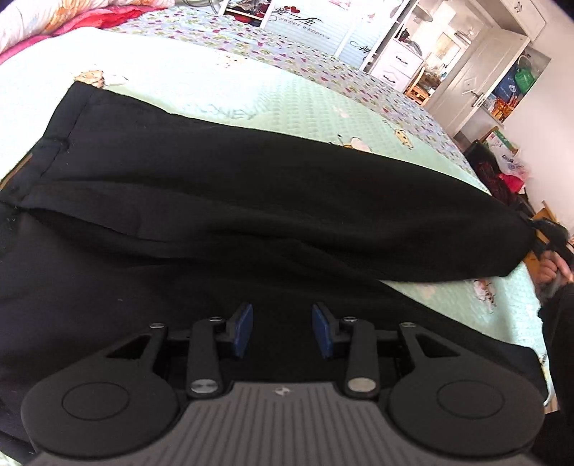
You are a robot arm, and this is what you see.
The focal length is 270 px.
### Does pixel (x=207, y=45) or pixel (x=108, y=290) sit farther from the camera? Use a full sentence.
Between pixel (x=108, y=290) and pixel (x=207, y=45), the one that lies farther from the camera is pixel (x=207, y=45).

### ok so pixel (x=262, y=101) and pixel (x=126, y=271), which one is further away from the camera in this shot
Use a full sentence.
Of the pair pixel (x=262, y=101) and pixel (x=126, y=271), the one farther out is pixel (x=262, y=101).

### Pixel (x=262, y=101) is how far from pixel (x=395, y=101)? Use a full sentence.
Taking depth into account, pixel (x=395, y=101) and pixel (x=262, y=101) are 925 millimeters apart.

### Looking at this photo, what's the depth of pixel (x=400, y=79)? Use a full sentence.
The image puts pixel (x=400, y=79) at a depth of 1909 millimeters.

### Could you check if pixel (x=177, y=94) is closer to the camera than 600 millimeters?
Yes.

### Along the viewing direction, how far away is pixel (x=395, y=101)? Use a full sentence.
The range from the camera to pixel (x=395, y=101) is 1062 millimeters.

